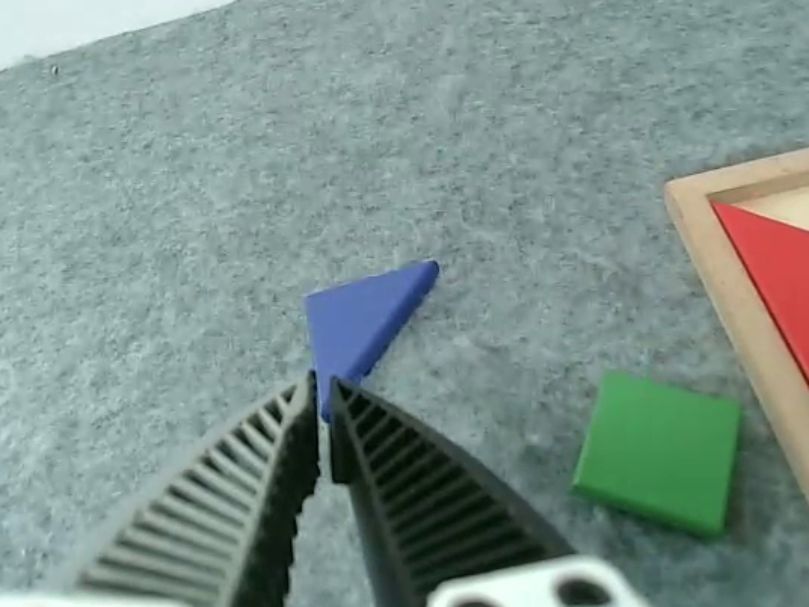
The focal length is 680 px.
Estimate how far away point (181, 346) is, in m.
0.24
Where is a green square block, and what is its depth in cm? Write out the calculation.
Pixel: (655, 461)
Opposite edges: (646, 515), (677, 389)
Size in pixels = √((677 - 646)² + (515 - 389)²) = 130 px
Real size ≈ 3.3 cm
Distance = focal length · real size / size in pixels = 680 · 3.3 / 130 = 17.3 cm
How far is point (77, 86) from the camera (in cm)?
34.0
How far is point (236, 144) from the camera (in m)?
0.29
